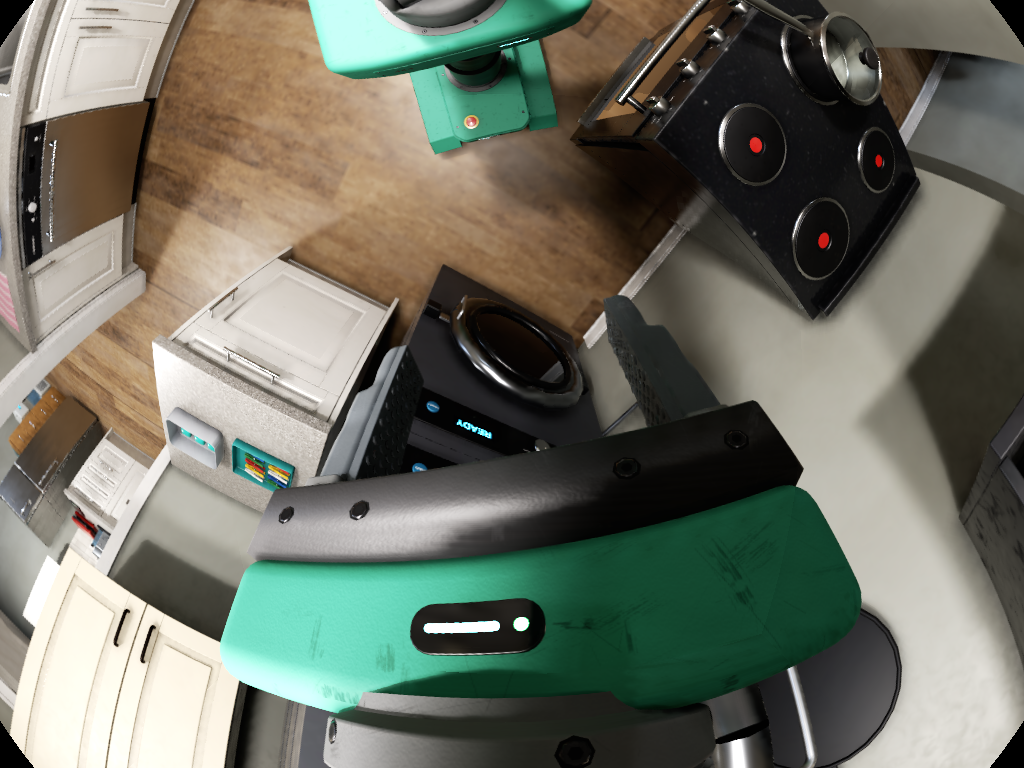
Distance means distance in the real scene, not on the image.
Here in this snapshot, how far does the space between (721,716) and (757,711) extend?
28 millimetres

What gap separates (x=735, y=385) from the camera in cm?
87.2

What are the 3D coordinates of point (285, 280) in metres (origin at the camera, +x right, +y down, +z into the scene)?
(-0.894, -0.409, 1.231)

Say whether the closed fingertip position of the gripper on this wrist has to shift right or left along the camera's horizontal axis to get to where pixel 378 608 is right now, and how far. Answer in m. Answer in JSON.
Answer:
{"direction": "left", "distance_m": 0.019}

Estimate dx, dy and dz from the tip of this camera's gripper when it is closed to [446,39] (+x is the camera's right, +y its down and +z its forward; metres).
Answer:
(-0.083, -0.425, 0.171)

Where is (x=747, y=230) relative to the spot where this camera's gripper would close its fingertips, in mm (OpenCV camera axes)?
(452, -276, 413)

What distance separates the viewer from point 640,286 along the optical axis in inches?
58.82

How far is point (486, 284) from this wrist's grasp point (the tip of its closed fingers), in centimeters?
149.5

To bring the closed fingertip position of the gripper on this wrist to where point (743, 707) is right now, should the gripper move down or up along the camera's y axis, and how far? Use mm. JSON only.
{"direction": "down", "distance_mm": 250}

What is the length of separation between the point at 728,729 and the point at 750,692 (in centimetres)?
3.4

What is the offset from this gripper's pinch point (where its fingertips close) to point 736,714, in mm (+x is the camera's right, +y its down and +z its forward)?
(162, 253, 0)

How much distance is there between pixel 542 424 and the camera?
105.7cm

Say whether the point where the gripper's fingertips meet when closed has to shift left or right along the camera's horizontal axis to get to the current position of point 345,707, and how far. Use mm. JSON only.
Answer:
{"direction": "left", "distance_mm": 23}

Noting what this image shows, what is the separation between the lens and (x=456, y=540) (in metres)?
0.06

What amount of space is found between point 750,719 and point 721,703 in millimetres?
28

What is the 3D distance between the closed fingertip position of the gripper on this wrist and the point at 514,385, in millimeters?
866

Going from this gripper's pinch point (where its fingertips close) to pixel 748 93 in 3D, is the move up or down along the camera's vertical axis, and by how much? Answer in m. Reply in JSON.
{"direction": "up", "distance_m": 0.486}

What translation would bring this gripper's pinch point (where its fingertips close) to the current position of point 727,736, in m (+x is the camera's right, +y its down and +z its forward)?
(0.162, 0.280, -0.002)

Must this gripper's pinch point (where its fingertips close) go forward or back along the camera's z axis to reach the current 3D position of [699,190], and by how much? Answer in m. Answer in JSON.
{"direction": "forward", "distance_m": 0.420}

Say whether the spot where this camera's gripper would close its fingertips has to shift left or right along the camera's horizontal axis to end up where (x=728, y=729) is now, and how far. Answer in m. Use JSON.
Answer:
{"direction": "right", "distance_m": 0.155}
